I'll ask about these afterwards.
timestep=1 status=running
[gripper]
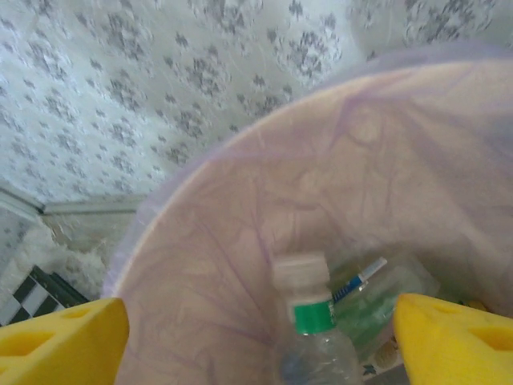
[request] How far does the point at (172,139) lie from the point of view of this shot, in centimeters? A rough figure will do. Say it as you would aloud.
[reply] Forty-five centimetres.
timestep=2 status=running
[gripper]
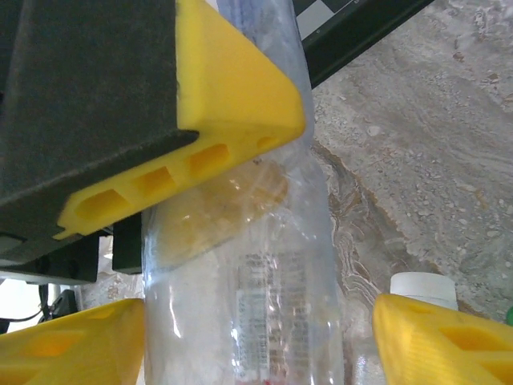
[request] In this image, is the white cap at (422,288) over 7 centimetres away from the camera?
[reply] Yes.
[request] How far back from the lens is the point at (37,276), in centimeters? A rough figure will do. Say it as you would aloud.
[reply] Nine centimetres.
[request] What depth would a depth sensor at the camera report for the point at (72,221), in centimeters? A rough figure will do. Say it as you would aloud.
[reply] Six centimetres.
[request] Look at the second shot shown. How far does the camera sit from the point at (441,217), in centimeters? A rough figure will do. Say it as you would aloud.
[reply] Twenty centimetres.
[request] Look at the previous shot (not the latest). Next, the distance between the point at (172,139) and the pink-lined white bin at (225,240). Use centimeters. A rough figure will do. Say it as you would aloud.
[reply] Twenty-nine centimetres.
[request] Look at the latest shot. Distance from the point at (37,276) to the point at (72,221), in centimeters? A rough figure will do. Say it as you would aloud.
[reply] Four centimetres.
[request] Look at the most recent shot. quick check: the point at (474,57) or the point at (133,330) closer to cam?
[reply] The point at (133,330).
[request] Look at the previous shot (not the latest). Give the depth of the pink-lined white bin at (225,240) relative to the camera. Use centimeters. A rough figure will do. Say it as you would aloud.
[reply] Twenty centimetres.
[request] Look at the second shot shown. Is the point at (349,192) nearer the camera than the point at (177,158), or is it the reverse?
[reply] The point at (177,158).
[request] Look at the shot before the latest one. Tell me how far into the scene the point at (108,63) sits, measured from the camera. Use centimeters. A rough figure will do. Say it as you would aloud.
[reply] Thirty-four centimetres.
